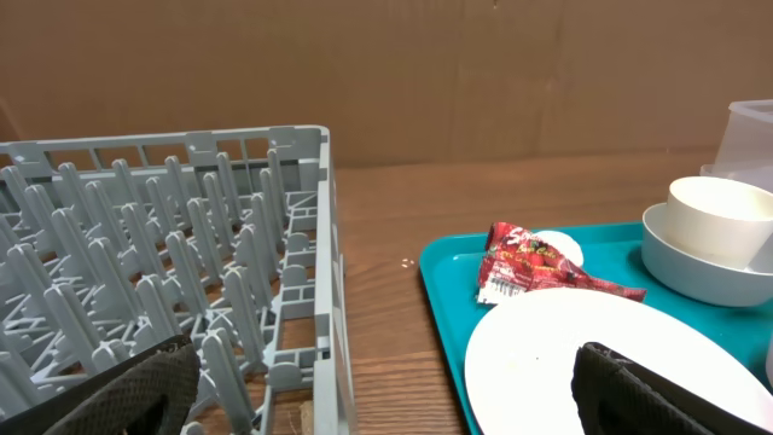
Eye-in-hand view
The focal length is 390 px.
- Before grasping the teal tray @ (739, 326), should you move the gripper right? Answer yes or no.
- yes
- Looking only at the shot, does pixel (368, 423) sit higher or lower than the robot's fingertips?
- lower
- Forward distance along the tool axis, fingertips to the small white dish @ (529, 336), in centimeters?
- 15.8 cm
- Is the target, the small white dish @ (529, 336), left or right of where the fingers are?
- right
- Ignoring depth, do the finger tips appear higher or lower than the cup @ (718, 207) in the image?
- lower
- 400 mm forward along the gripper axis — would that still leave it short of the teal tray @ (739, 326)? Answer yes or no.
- no
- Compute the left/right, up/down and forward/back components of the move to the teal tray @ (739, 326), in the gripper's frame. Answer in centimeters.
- right: 28.7 cm, down: 14.5 cm, forward: 17.5 cm
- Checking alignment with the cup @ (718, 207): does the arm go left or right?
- right
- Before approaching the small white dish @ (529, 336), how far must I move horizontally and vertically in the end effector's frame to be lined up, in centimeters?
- right: 10.9 cm, down: 13.9 cm
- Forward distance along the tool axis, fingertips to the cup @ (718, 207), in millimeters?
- 222 mm
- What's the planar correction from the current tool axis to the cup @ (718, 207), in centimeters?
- right: 27.3 cm, down: 6.0 cm
